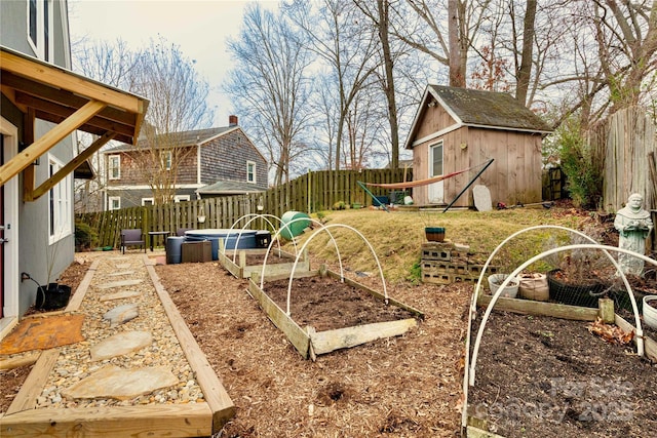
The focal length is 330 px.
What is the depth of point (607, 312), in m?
3.078
